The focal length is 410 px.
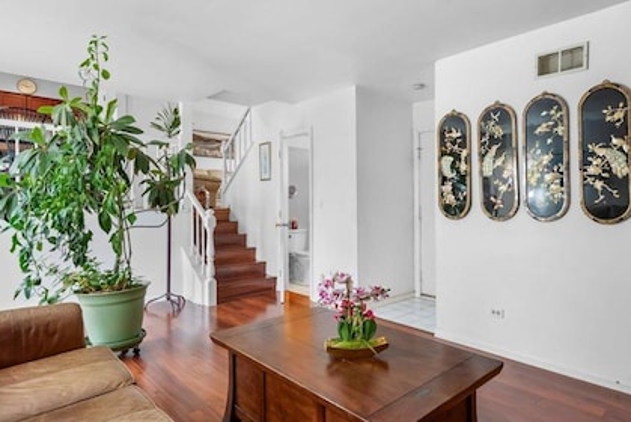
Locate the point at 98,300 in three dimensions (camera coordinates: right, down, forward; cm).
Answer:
(-156, 65, 315)

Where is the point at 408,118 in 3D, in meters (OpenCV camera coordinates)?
(1.15, -1.13, 4.88)

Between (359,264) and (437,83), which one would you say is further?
(359,264)

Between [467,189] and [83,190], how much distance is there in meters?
2.91

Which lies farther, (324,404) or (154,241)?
(154,241)

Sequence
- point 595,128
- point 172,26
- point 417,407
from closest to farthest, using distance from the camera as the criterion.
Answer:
point 417,407 < point 595,128 < point 172,26

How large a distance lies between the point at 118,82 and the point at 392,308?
3748mm

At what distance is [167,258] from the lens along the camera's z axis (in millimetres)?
4849

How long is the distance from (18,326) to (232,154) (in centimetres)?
469

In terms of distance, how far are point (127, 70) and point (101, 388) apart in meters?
3.13

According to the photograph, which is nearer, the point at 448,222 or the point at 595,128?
the point at 595,128

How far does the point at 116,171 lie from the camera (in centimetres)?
320

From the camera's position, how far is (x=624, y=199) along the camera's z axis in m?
2.37

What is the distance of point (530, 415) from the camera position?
2212 mm

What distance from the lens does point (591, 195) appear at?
2.52 metres

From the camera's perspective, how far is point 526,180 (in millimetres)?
2867

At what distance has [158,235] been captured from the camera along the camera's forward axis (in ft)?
15.8

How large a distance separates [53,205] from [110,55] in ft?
4.46

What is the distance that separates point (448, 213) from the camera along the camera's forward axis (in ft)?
11.2

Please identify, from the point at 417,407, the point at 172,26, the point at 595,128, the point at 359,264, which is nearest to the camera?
the point at 417,407

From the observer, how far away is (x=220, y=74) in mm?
4065

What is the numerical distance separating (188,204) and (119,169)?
1.87 meters

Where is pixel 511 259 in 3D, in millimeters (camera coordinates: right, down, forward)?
(1479, 365, 2978)
